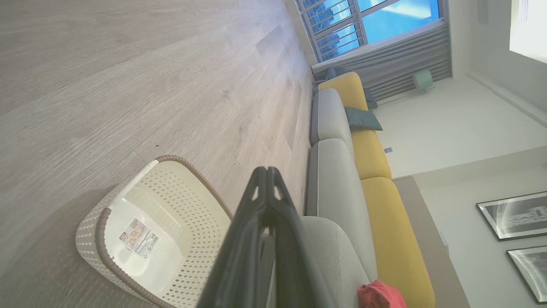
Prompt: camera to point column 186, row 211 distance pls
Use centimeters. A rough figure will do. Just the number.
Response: 55

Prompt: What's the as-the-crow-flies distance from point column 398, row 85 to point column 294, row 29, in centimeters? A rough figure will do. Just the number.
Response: 209

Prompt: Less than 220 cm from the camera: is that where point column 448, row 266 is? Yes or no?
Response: Yes

